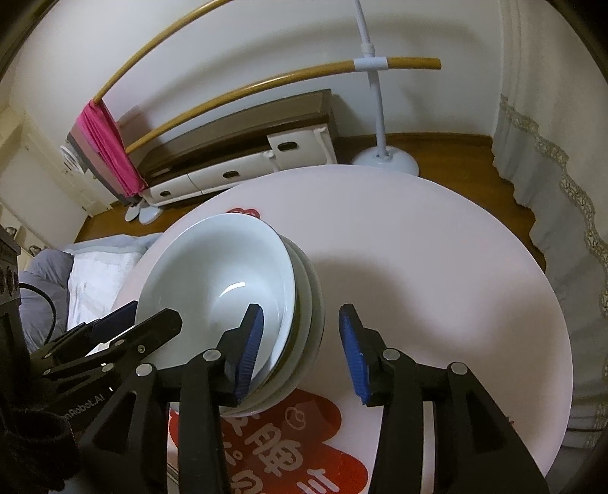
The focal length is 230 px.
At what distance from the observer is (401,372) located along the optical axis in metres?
0.065

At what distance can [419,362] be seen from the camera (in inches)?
5.60

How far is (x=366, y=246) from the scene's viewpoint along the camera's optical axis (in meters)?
0.205

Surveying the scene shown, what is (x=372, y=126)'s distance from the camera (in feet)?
3.999

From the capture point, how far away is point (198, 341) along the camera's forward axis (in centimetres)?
15.0

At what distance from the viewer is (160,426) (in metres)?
0.048

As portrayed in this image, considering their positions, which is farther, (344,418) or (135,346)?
(344,418)

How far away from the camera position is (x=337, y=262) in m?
0.206

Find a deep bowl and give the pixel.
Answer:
(224, 274)

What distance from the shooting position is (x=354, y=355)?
0.274 ft

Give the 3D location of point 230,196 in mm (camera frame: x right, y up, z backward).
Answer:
(-96, 76, -308)

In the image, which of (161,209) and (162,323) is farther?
(161,209)

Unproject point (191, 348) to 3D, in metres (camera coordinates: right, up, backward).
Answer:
(-0.077, -0.069, -0.144)

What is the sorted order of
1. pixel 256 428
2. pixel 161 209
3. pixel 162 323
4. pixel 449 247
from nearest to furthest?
pixel 162 323 < pixel 256 428 < pixel 449 247 < pixel 161 209

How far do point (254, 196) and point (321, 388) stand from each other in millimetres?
231

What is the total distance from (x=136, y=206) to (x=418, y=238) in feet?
7.608

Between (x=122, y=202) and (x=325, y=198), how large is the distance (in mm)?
2093

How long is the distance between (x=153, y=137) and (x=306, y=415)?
1460mm
